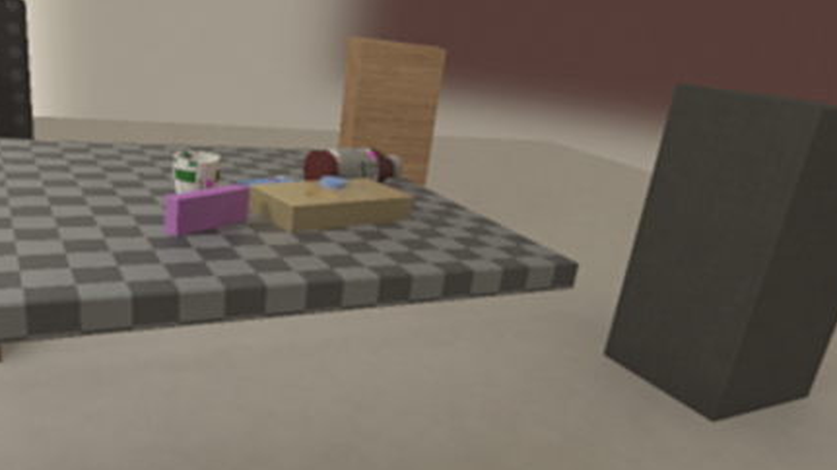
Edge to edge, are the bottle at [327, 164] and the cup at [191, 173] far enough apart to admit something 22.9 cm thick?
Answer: no
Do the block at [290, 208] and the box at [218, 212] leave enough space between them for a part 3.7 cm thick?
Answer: no
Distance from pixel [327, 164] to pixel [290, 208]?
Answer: 15.7 cm
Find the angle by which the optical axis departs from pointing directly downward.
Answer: 74 deg
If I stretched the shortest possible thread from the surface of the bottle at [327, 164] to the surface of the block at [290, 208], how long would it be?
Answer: 2.1 cm
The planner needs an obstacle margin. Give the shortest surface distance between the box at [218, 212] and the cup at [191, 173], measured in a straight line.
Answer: 3.2 cm
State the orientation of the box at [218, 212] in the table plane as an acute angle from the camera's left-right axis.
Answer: 60 deg
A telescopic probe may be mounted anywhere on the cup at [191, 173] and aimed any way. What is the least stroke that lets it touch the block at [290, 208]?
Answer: 3.2 cm
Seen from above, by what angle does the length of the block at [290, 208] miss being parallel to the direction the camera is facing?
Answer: 44 deg
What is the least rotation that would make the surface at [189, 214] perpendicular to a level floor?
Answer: 0 deg
